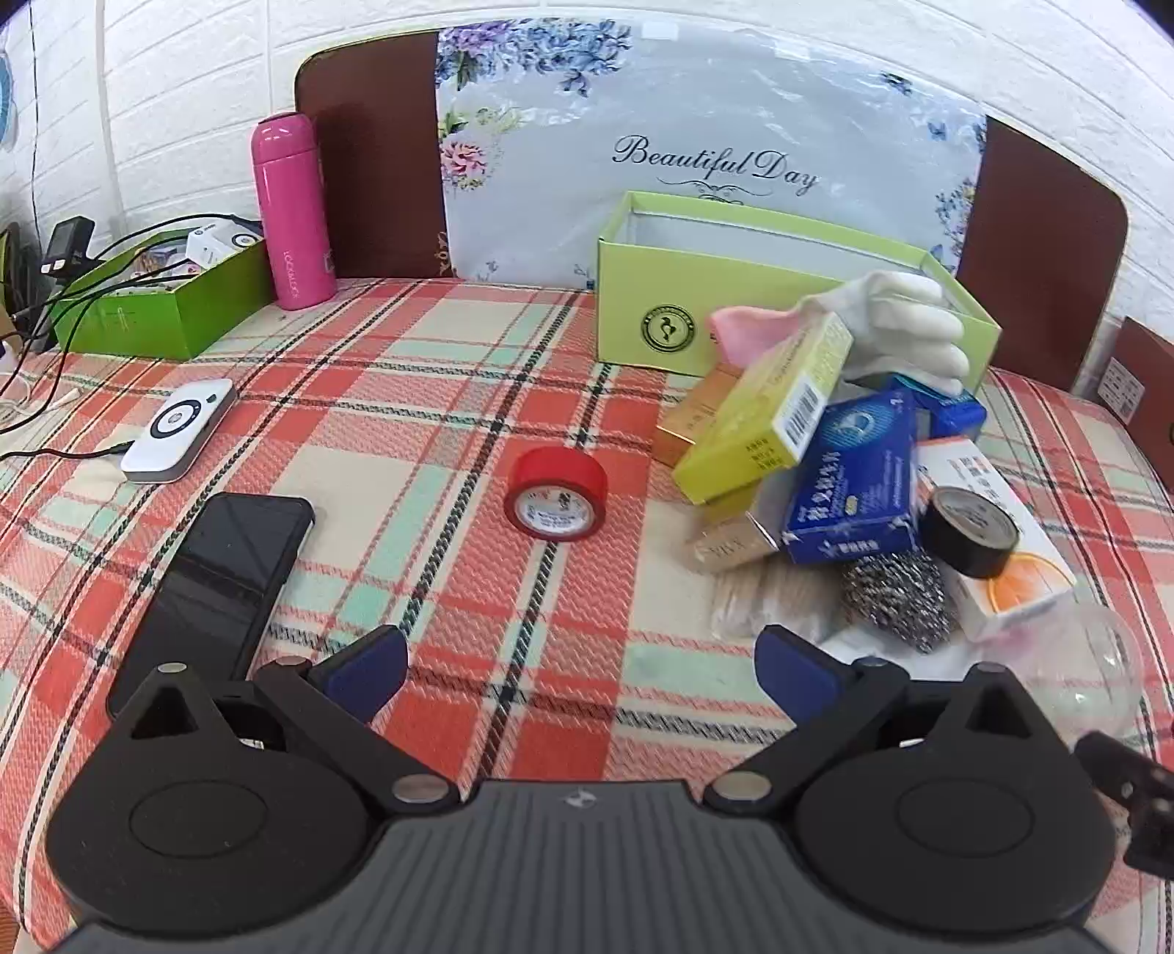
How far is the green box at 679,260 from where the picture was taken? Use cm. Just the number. 29.5
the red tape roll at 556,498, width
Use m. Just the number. 0.041
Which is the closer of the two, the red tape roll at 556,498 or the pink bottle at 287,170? red tape roll
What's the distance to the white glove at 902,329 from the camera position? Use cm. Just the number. 25.8
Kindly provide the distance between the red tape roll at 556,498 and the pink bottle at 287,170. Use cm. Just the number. 40.2
